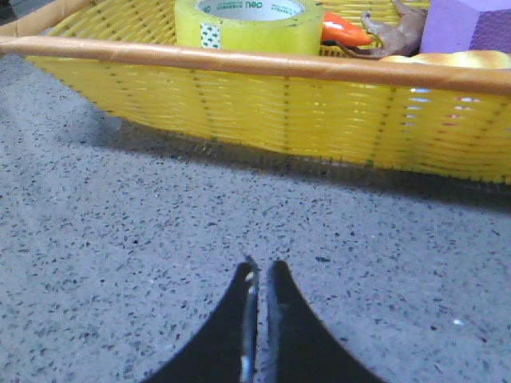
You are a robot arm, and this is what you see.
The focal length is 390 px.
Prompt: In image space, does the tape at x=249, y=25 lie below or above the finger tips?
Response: above

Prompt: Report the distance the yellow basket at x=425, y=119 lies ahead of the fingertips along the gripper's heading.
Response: 7.4 cm

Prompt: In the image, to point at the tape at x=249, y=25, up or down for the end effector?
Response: up

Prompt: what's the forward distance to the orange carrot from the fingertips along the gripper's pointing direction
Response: 26.4 cm

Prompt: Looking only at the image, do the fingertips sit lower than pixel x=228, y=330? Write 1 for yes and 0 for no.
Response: 0

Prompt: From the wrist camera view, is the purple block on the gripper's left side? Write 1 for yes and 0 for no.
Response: 0

